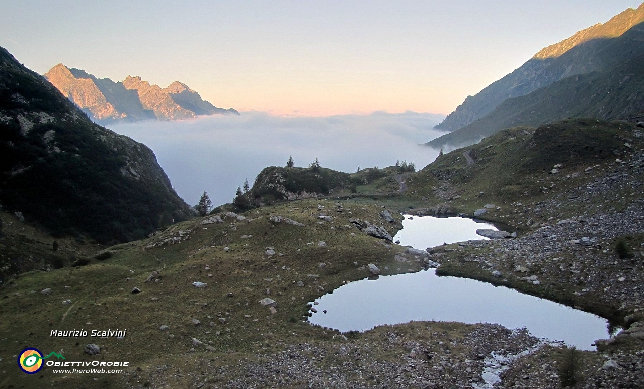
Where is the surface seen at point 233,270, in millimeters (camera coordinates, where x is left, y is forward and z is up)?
(10492, 38031, -9058)

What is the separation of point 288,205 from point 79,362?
54.5 metres

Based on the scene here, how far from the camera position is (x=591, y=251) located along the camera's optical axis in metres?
35.2

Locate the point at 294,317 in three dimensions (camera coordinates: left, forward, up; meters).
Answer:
(2.55, 29.75, -11.43)

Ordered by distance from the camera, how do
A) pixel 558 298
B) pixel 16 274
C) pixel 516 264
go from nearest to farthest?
pixel 558 298 → pixel 516 264 → pixel 16 274

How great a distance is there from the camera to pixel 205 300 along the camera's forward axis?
31656mm

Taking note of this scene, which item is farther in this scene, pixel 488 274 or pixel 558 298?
pixel 488 274

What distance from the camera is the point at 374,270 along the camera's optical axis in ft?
133

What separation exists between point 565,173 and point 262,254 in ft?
205

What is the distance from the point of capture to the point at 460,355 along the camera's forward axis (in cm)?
2316

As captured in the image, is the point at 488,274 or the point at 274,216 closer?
the point at 488,274

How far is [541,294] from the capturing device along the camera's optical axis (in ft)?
107

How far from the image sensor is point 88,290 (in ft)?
114

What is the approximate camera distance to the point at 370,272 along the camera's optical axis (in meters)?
40.7

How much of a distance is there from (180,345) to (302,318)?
10.5 meters

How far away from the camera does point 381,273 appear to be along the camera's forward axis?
4072 cm

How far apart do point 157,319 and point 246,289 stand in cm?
893

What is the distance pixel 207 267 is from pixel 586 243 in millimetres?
44342

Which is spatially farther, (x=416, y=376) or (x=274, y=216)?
(x=274, y=216)

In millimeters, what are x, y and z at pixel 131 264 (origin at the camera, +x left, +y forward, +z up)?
(27501, 46219, -10063)

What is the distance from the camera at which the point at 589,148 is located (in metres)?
67.3

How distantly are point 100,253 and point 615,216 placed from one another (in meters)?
73.5

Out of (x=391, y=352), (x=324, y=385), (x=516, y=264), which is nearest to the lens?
(x=324, y=385)
